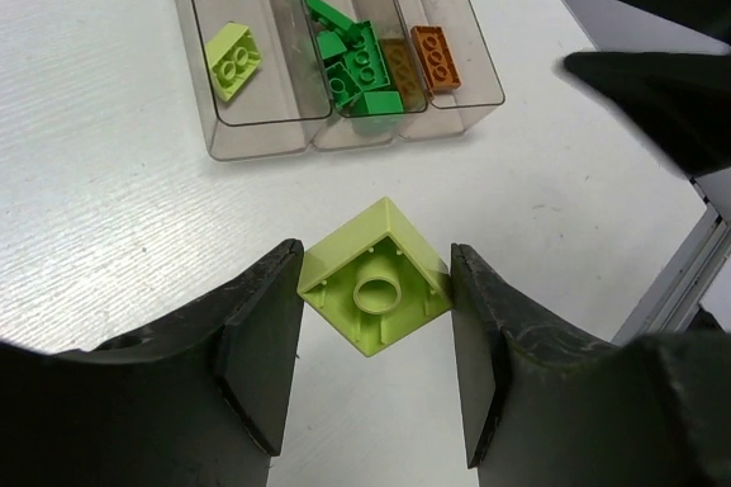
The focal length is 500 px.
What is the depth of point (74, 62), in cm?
33.5
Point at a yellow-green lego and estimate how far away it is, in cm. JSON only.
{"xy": [375, 279], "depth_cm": 13.7}
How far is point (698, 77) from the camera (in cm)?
18.5
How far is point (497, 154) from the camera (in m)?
0.478
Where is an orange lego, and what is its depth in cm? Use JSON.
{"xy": [428, 38], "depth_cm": 47.2}
